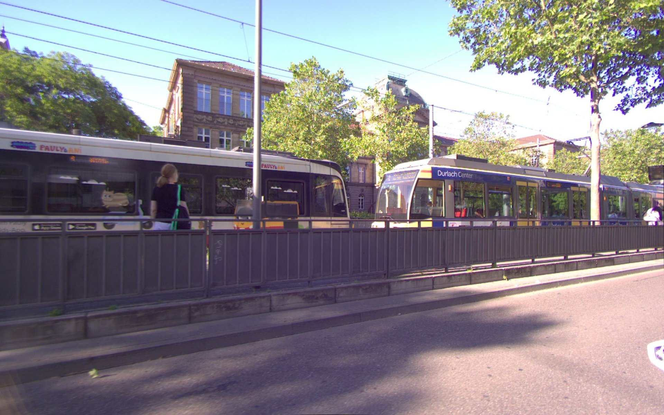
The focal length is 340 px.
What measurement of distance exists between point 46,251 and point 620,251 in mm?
13347

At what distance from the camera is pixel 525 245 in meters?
7.73

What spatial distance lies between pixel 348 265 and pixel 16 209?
344 inches

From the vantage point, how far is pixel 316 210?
41.5ft

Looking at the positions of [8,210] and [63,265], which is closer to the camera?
[63,265]

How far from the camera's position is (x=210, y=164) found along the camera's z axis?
10736 mm

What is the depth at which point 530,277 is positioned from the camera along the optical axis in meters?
7.24

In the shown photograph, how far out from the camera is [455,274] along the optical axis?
6.28 m

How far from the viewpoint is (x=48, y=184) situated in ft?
28.6

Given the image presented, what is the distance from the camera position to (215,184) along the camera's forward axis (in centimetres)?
1081

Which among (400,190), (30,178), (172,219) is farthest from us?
(400,190)

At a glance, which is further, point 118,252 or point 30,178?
point 30,178

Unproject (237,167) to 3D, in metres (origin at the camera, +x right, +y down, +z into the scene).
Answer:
(-3.19, -1.34, 11.18)

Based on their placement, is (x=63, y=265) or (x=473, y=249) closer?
(x=63, y=265)

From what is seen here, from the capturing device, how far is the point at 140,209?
9.81 m

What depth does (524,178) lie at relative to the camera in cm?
1409

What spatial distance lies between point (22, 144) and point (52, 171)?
86 centimetres

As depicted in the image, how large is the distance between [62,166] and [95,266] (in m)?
7.13

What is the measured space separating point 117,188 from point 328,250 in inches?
293

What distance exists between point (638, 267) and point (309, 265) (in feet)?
32.3

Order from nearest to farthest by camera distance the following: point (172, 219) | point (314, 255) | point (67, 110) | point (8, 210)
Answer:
1. point (172, 219)
2. point (314, 255)
3. point (8, 210)
4. point (67, 110)

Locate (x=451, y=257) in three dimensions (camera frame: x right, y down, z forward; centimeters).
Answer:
(221, 86, 646)

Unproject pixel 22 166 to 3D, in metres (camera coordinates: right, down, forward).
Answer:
(-7.77, -1.05, 8.48)
